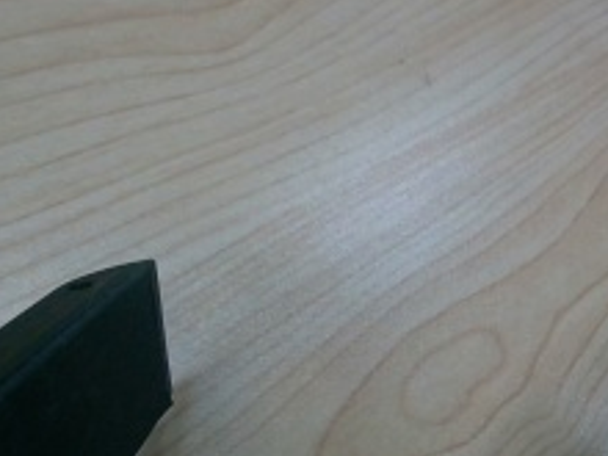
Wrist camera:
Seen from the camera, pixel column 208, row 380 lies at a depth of 106 mm.
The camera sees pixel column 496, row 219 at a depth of 129 mm.
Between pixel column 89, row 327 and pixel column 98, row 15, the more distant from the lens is pixel column 98, row 15.
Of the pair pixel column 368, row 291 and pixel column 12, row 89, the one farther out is pixel column 12, row 89.
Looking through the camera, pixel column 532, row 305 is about 117 mm away.
